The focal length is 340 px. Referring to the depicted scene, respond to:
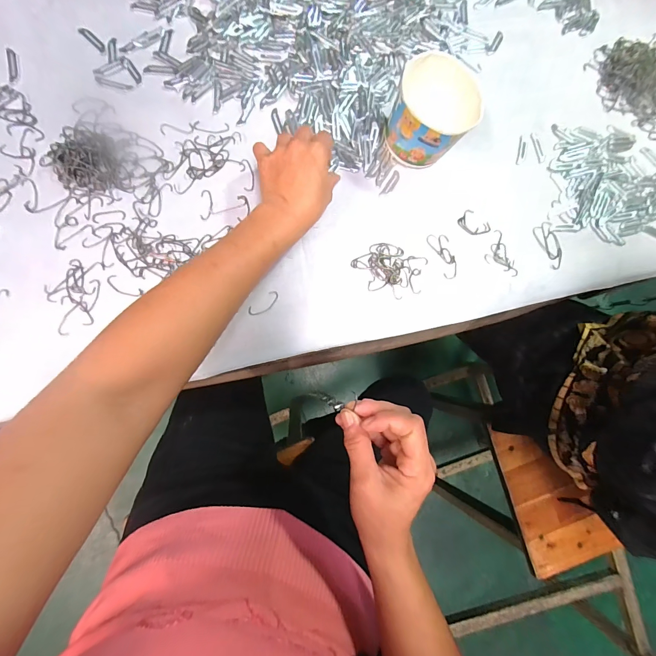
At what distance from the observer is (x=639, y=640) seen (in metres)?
0.81

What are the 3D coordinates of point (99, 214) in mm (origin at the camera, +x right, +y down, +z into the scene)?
(-251, -124, 370)

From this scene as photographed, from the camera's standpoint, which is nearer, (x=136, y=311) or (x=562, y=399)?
(x=136, y=311)

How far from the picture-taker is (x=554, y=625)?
116.6 centimetres

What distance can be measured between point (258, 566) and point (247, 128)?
459 millimetres

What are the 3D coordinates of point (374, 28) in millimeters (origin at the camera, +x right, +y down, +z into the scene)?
(59, -374, 422)

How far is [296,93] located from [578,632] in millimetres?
1772

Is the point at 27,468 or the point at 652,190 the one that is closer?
the point at 27,468

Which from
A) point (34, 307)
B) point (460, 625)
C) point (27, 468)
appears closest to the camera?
point (27, 468)

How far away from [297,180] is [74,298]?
0.26 m

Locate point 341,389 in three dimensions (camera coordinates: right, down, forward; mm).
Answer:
(48, 215, 1175)

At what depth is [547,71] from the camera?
464 mm

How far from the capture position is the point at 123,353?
0.741 ft

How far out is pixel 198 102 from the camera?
39.9 cm

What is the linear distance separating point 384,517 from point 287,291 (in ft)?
0.79

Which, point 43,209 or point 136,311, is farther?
point 43,209

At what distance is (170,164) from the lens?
38.5cm

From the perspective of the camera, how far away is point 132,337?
0.765 feet

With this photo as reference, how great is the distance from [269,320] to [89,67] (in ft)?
1.17

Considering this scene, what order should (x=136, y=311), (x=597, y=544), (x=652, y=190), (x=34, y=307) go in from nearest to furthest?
(x=136, y=311)
(x=34, y=307)
(x=652, y=190)
(x=597, y=544)

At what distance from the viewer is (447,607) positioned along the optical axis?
108.7 centimetres

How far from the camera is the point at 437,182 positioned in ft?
1.38

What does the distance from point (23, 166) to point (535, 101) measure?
2.072ft
